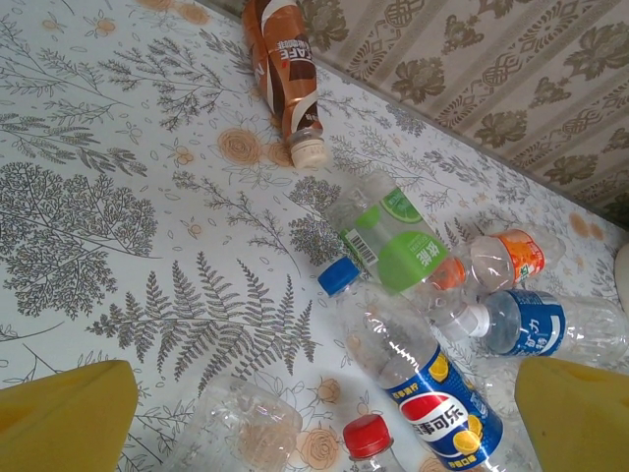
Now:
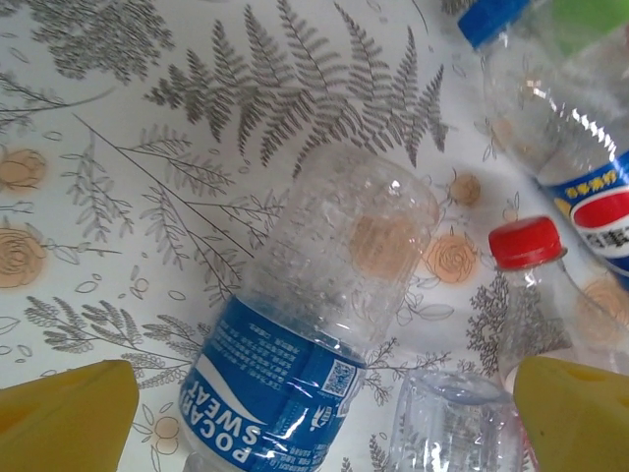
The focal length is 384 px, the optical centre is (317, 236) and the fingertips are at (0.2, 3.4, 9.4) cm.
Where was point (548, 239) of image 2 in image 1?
[380, 433]
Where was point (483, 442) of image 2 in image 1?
out of view
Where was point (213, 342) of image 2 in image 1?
out of view
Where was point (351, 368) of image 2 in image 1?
out of view
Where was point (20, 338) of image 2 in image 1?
out of view
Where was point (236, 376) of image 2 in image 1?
out of view
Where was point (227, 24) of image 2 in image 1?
[159, 274]
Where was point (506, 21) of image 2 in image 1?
[346, 284]
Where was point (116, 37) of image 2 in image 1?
[72, 284]
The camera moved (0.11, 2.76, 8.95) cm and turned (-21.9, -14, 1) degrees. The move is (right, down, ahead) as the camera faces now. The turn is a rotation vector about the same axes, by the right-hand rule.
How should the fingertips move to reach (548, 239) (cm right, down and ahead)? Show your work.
In image 1: (380, 433)
Lens distortion: small
With the camera's turn undone = (380, 433) rotated by (21.9, 14, -1) degrees = (472, 276)
Shift in x = 472 − 548 = -76 px
Pixels from centre = 472 − 317 = 155 px
Depth = (focal length × move right − pixels from centre × move ahead) ÷ shift = (384 × 0.11 − 155 × 8.95) ÷ (-76) = (42.24 − 1387.25) ÷ (-76) = -1345.01 ÷ (-76) = 17.7 cm
Right of the camera = (x − centre x) × depth ÷ focal length = (548 − 317) × 17.7 ÷ 384 = 10.6 cm
Down from the camera = (y − centre y) × depth ÷ focal length = (239 − 236) × 17.7 ÷ 384 = 0.1 cm
Offset = (right, down, depth) − fingertips = (10.6, 0.1, 17.7) − (0.2, 3.4, 9.4) = (10.4, -3.3, 8.3) cm
Between the fingers? no
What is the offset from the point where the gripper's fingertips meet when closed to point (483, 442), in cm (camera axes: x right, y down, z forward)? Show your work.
In image 1: out of view, so can't triangulate
Estimated depth ≈ 20.8 cm
Right of the camera ≈ 9.1 cm
Down from the camera ≈ 11.3 cm
Offset = (right, down, depth) − fingertips = (9.1, 11.3, 20.8) − (0.2, 3.4, 9.4) = (8.9, 7.9, 11.4) cm
Between the fingers? no
